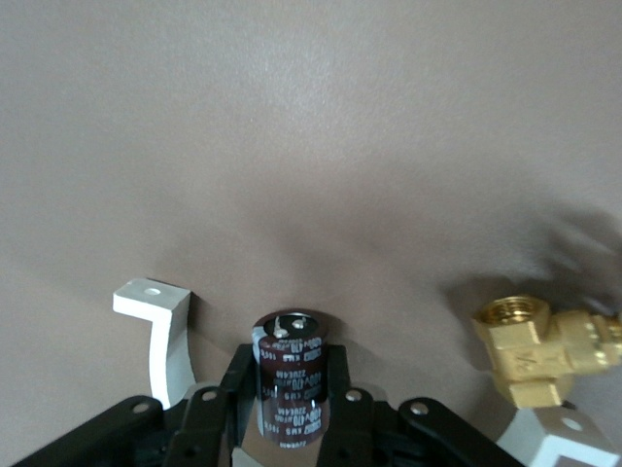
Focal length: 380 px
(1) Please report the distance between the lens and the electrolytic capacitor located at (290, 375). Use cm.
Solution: 13.8cm.
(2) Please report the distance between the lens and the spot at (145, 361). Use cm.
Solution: 18.2cm.
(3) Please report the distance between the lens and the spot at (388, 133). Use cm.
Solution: 14.5cm.
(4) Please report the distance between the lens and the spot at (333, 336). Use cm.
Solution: 16.5cm.
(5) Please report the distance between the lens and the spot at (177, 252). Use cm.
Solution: 16.8cm.
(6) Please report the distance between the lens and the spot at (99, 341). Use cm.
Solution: 18.4cm.
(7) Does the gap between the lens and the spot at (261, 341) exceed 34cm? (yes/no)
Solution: No.
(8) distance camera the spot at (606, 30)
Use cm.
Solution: 12.8cm.
